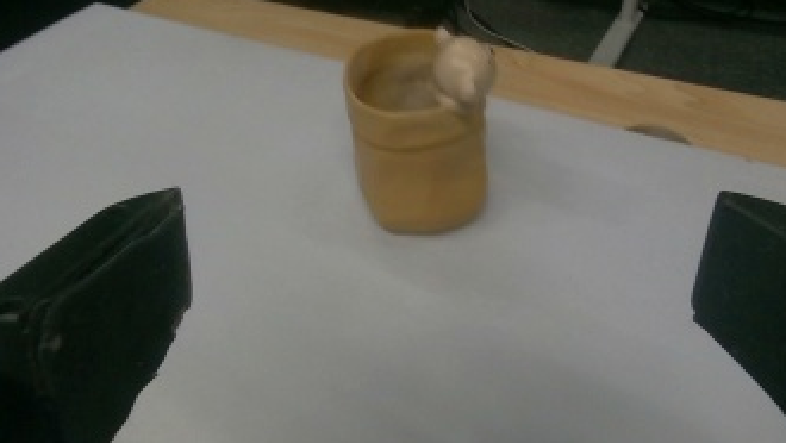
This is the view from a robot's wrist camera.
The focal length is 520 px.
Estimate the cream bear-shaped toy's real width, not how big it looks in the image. Around 25 mm across.
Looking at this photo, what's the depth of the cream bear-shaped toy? That's 217 mm.
